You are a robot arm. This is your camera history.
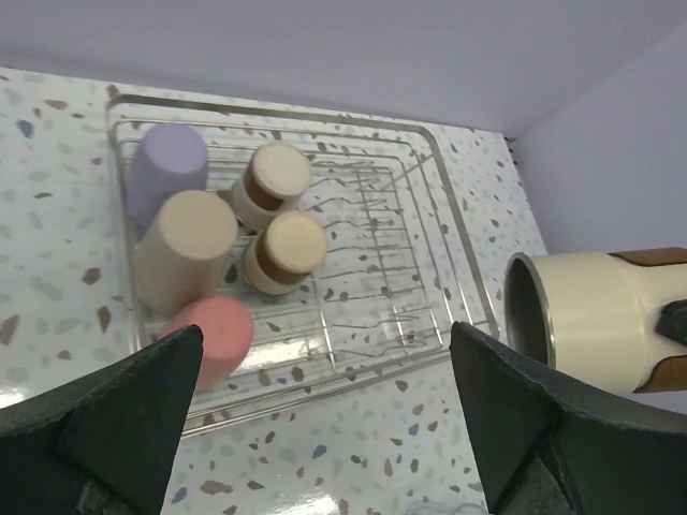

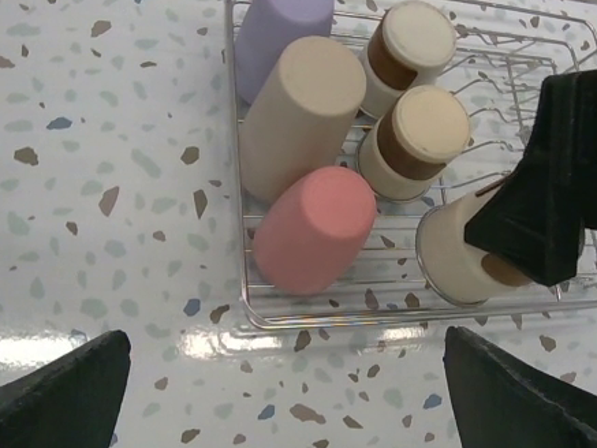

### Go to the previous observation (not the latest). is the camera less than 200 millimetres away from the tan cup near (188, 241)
nope

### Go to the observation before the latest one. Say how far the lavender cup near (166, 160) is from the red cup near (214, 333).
153 millimetres

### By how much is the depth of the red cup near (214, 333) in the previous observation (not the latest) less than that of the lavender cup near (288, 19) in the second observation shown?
62 millimetres

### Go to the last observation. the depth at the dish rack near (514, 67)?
614 millimetres

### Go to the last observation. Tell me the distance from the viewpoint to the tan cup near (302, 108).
341 millimetres

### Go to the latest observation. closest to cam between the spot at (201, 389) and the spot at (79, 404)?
the spot at (79, 404)

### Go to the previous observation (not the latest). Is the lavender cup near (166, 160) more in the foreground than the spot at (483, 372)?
nope

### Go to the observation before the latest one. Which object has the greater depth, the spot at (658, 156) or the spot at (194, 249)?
the spot at (658, 156)

